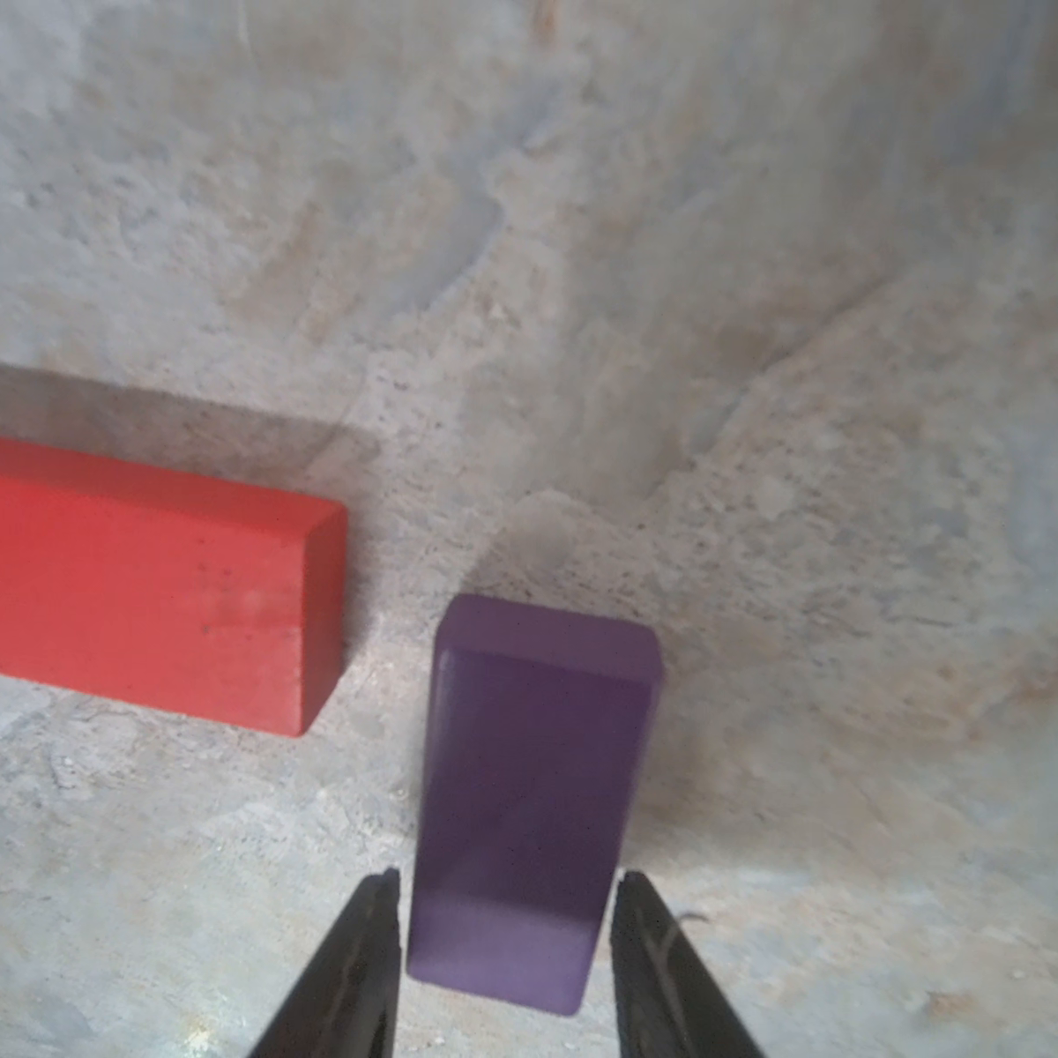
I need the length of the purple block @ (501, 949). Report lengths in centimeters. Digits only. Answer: 6.1
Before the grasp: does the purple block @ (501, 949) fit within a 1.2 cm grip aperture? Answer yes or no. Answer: No.
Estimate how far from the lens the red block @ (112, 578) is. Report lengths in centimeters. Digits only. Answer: 7.9
